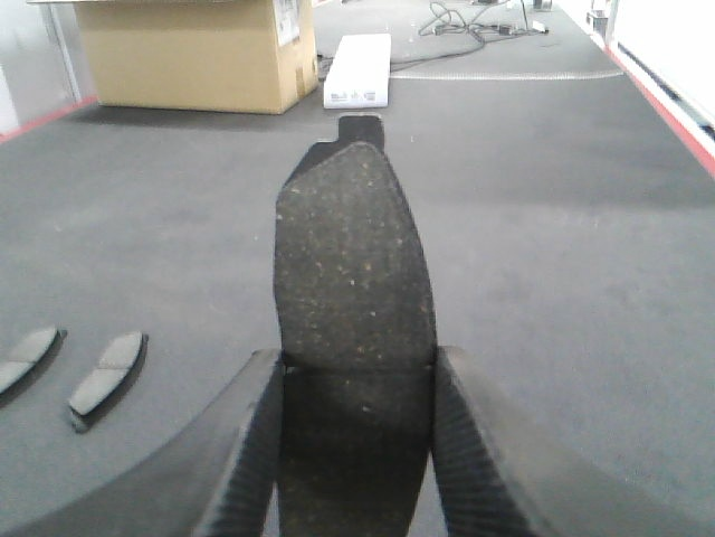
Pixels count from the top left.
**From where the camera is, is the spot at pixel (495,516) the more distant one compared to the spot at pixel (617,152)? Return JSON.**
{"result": false}

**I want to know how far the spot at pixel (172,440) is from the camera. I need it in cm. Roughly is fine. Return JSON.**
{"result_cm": 8}

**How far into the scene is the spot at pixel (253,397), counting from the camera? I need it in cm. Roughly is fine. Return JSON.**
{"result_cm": 9}

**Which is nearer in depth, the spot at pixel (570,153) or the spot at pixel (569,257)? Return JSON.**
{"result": "spot at pixel (569,257)"}

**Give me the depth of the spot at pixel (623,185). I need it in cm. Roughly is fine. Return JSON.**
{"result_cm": 81}

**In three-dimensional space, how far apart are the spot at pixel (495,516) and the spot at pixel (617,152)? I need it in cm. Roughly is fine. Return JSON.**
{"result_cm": 96}

